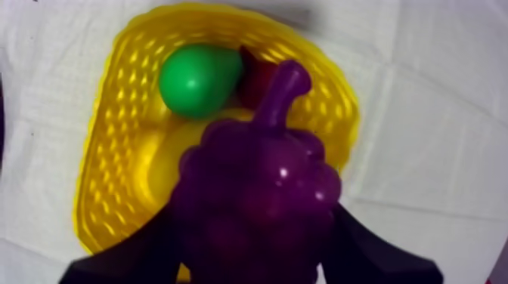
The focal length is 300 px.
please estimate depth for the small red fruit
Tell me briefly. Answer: About 24.7 cm from the camera.
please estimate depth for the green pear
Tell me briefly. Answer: About 21.7 cm from the camera.
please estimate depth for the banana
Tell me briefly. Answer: About 26.2 cm from the camera.
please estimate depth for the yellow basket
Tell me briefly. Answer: About 20.8 cm from the camera.
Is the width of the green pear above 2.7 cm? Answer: Yes.
